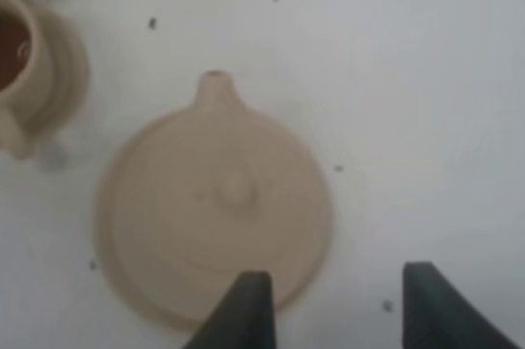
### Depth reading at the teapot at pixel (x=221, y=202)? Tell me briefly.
Its depth is about 28.1 cm.

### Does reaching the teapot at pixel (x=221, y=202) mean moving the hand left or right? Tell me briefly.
I'd say left.

